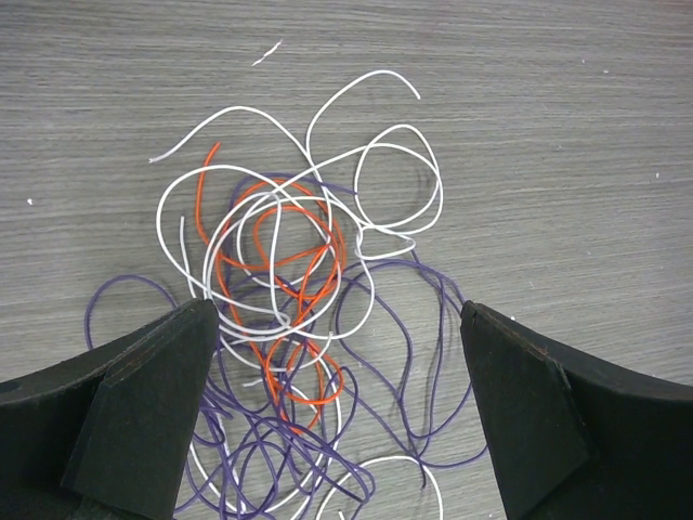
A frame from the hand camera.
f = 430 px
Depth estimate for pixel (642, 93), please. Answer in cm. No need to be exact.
About 33 cm
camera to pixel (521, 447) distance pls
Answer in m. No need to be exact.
About 0.10 m
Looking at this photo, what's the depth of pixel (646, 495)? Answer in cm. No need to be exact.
About 6 cm
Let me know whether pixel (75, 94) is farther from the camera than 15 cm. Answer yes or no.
Yes
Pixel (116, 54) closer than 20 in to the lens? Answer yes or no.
Yes
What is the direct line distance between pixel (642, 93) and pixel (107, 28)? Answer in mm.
About 380 mm
